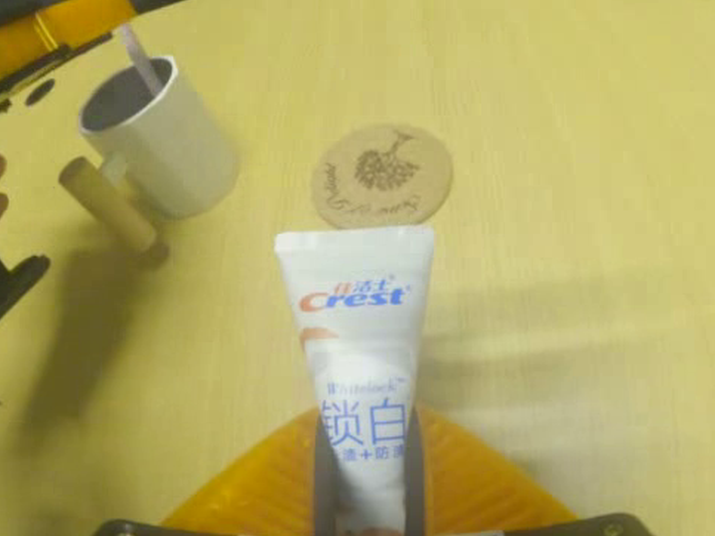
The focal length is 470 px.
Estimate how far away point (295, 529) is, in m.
0.075
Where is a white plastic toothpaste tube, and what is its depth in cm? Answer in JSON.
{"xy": [353, 270], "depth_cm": 12.8}
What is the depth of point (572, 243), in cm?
25.6
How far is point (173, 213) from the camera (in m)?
0.331
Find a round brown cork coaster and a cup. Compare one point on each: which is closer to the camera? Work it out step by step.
Round brown cork coaster: at (385, 171), depth ≈ 31.8 cm
Cup: at (156, 134), depth ≈ 26.9 cm
Comparison: 26.9 < 31.8
Closer to the camera: cup
